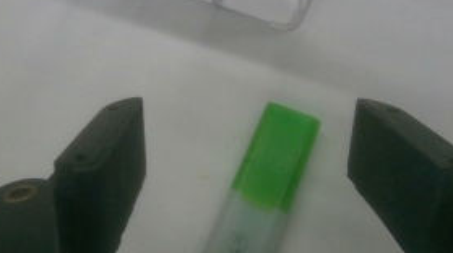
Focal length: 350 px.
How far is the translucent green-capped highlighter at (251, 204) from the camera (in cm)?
13.1
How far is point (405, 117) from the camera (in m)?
0.085
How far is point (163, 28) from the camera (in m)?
0.185
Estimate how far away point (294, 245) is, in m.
0.139
